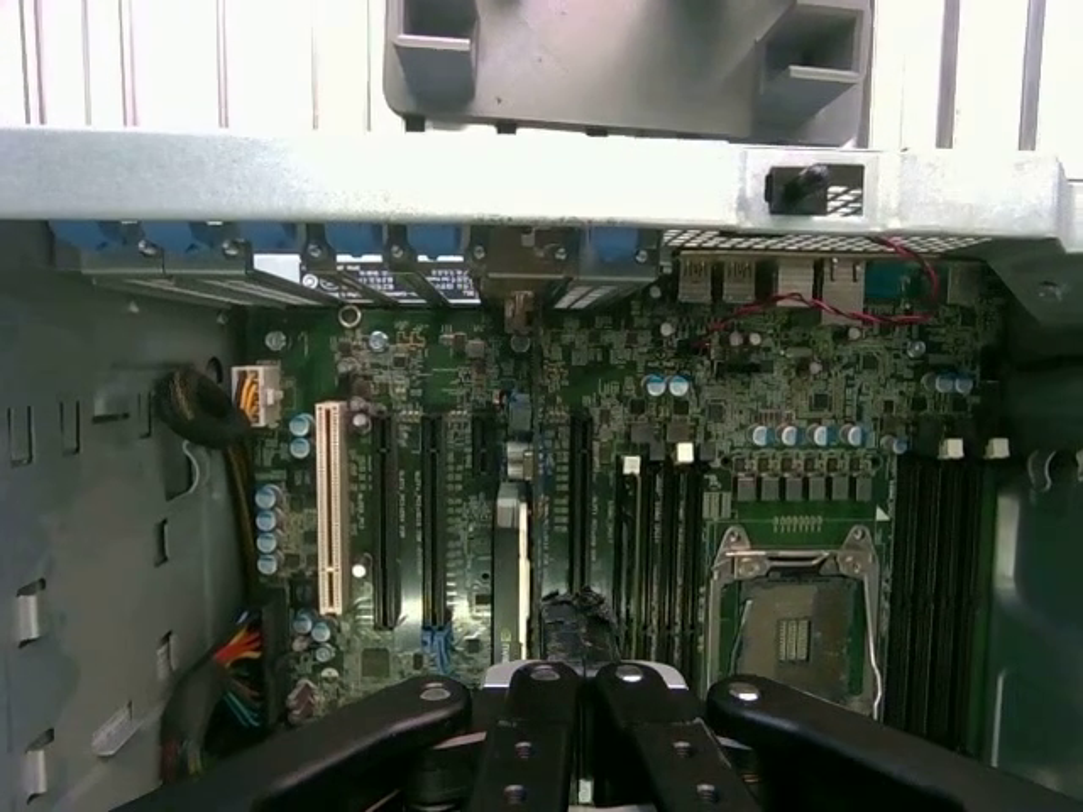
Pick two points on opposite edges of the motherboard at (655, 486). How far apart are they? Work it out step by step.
Real size ≈ 27.1 cm
Edge pixels: (256, 493), (896, 482)
Apparent size = sqrt((896 - 256)^2 + (493 - 482)^2) = 640 px
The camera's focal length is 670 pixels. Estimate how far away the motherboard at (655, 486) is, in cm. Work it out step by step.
Depth = focal length * real size / apparent size = 670 * 27.1 / 640 = 28.4 cm
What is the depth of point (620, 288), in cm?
19.2
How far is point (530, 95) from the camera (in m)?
0.28
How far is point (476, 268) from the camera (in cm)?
16.8
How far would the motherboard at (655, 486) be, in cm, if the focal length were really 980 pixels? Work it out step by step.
Depth = focal length * real size / apparent size = 980 * 27.1 / 640 = 41.5 cm
